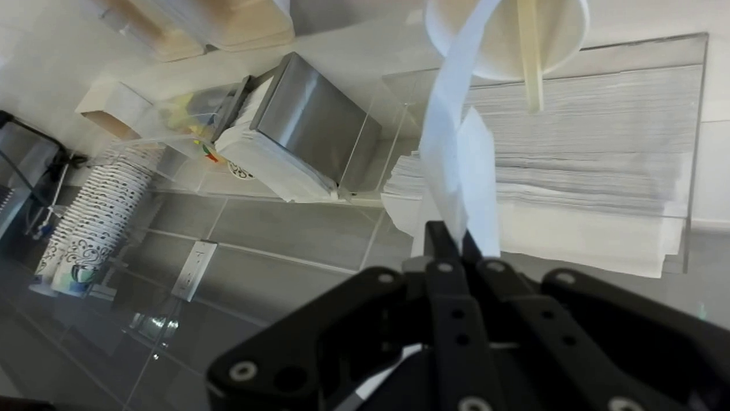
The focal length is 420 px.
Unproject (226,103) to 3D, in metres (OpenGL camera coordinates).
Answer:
(-0.205, 0.151, -0.629)

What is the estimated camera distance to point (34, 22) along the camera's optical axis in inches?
27.34

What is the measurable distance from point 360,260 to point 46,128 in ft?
4.123

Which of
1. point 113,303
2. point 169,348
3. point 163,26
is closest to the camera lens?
point 163,26

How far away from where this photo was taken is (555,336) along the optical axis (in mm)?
89

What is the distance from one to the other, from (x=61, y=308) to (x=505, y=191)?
1.238m

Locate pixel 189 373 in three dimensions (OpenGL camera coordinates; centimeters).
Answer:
(-29.9, -28.7, -72.0)

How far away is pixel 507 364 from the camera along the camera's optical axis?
89 millimetres

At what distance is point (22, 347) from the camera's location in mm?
1168

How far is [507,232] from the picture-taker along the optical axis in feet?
1.242

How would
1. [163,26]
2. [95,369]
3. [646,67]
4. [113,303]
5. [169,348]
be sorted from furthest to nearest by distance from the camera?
[113,303], [95,369], [169,348], [163,26], [646,67]

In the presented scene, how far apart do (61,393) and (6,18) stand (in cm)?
77.2

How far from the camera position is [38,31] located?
2.363 feet

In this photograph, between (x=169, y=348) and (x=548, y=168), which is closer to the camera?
(x=548, y=168)

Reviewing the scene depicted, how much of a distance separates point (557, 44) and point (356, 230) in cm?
42.6

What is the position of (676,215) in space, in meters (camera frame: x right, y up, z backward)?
(0.207, -0.007, -0.280)

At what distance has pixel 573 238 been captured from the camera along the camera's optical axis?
0.344m

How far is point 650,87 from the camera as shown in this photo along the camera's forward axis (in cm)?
34.9

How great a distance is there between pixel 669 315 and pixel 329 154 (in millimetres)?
481

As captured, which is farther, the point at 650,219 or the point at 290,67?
the point at 290,67

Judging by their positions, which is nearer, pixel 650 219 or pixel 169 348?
pixel 650 219

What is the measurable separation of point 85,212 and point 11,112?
653mm

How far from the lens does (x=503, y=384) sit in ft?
0.272
